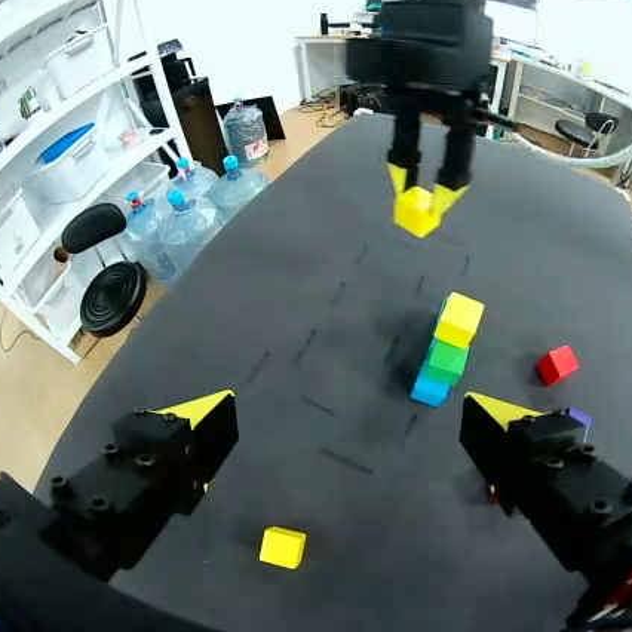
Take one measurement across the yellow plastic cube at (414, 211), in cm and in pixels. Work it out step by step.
Actual size ≈ 4.6 cm
Edges: (406, 190), (424, 237)
Size in the image = sqrt((424 - 406)^2 + (237 - 190)^2) = 50 px
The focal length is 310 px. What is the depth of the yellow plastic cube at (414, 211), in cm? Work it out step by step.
Distance = focal length * actual size / size in the image = 310 * 4.6 / 50 = 28.5 cm
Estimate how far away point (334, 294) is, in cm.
36.2
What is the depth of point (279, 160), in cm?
190.8
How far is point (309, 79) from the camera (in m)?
2.378
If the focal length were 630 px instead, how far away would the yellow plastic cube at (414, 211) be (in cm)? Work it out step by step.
Distance = focal length * actual size / size in the image = 630 * 4.6 / 50 = 58.0 cm
